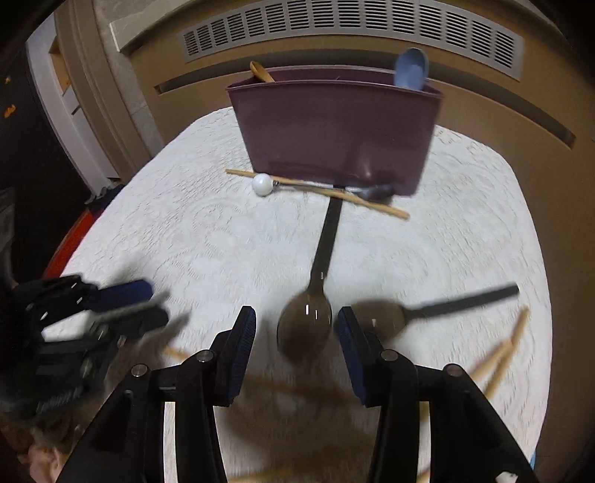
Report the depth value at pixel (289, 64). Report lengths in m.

Approximately 0.288 meters

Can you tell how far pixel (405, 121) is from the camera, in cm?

Approximately 13.9 centimeters

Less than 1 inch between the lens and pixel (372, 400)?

No

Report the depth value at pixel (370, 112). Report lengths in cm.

Approximately 14.5 centimeters

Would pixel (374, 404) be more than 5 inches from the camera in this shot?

No

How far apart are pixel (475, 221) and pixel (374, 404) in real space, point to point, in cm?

Approximately 20.3 centimeters

